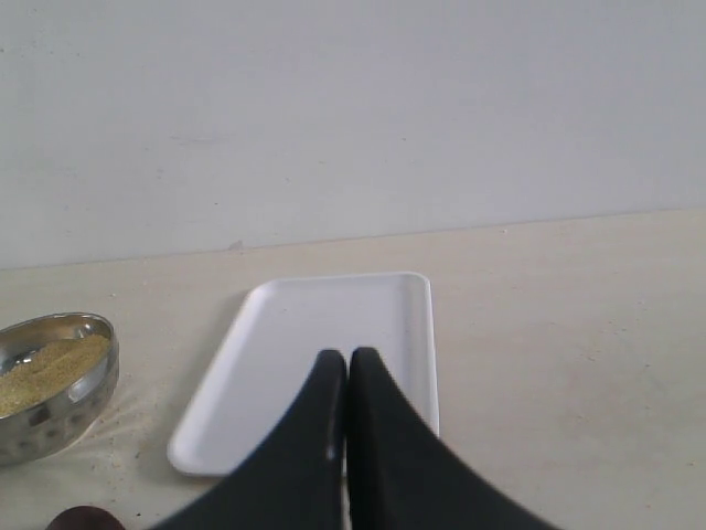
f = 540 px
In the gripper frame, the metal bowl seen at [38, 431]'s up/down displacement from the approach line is 18.0 centimeters down.
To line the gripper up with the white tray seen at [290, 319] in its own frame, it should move 5.5 centimeters left and 19.3 centimeters down.
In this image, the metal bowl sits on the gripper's left.
